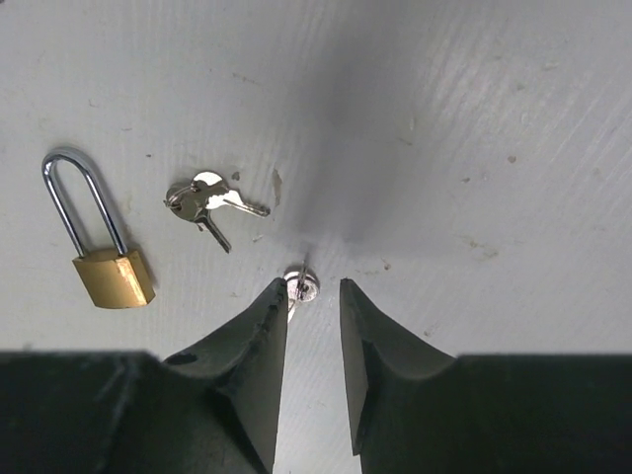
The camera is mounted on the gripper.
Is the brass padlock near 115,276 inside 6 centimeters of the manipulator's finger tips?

nope

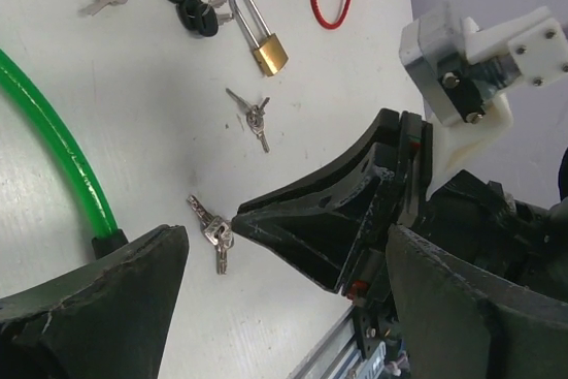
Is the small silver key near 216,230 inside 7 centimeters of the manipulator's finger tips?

nope

